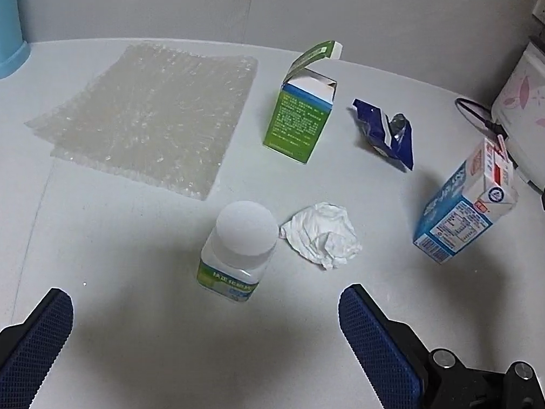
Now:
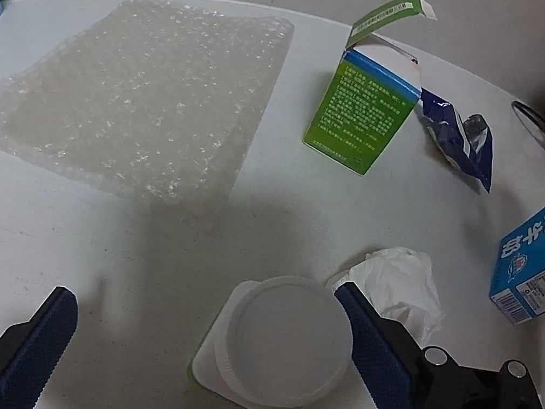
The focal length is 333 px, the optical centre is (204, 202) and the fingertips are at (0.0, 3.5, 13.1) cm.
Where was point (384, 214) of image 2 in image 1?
[324, 188]
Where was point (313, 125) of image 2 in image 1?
[268, 132]
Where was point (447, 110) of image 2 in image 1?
[373, 113]
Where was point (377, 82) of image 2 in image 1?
[304, 102]
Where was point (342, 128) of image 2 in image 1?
[286, 133]
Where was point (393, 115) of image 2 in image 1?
[317, 122]
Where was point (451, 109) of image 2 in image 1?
[378, 112]
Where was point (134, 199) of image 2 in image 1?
[157, 185]
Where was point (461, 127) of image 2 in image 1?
[386, 124]
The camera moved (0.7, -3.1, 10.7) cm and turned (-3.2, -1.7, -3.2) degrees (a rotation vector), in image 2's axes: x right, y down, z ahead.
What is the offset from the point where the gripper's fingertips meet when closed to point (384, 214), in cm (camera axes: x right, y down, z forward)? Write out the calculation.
In image 1: (324, 188)
Lens distortion: too large to triangulate
Depth by eye: about 18.8 cm
Right of the camera: about 11.4 cm
Down from the camera: about 0.8 cm
Offset = (right, down, depth) - fingertips = (11.4, 0.8, 18.8) - (0.0, 3.5, 13.1) = (11.4, -2.7, 5.7) cm
Would closing now pinch that exact spot? no
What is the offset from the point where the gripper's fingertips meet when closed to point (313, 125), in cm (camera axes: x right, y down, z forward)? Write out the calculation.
In image 1: (268, 132)
Lens distortion: too large to triangulate
Depth by eye: about 19.6 cm
Right of the camera: about 6.8 cm
Down from the camera: about -4.8 cm
Offset = (right, down, depth) - fingertips = (6.8, -4.8, 19.6) - (0.0, 3.5, 13.1) = (6.8, -8.3, 6.5) cm
Would closing now pinch that exact spot? no
